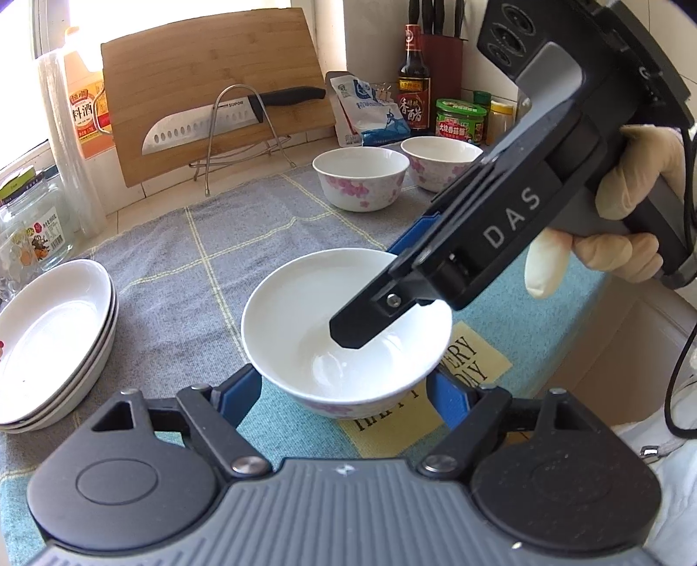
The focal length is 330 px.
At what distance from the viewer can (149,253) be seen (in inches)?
12.48

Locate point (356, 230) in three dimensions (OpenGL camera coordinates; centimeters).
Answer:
(1.2, 6.5, -33.3)

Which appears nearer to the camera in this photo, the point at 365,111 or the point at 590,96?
the point at 590,96

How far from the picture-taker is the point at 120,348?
21.9cm

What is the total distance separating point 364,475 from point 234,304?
22.4cm

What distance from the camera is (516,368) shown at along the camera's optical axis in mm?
198

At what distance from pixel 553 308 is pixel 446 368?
0.568ft

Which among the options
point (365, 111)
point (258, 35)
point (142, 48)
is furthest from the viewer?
point (365, 111)

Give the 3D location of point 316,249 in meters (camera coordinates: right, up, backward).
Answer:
(-0.027, 0.040, -0.305)

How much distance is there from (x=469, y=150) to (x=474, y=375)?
1.084ft

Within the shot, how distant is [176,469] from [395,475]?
44 millimetres

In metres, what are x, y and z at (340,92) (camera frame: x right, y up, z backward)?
(-0.010, 0.373, -0.523)

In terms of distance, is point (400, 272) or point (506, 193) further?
point (400, 272)

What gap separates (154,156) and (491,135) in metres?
0.614

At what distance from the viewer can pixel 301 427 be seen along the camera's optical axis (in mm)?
178

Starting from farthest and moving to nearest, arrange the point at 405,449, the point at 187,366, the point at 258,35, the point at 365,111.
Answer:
the point at 365,111
the point at 258,35
the point at 187,366
the point at 405,449

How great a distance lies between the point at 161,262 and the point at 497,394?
329 millimetres

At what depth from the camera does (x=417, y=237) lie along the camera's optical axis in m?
0.190

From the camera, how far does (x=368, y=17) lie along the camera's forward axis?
496 mm

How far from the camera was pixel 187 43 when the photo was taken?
34.5cm

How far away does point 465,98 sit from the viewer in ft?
1.983

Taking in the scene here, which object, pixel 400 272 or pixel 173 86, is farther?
pixel 173 86

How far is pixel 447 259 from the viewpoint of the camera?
0.088 meters
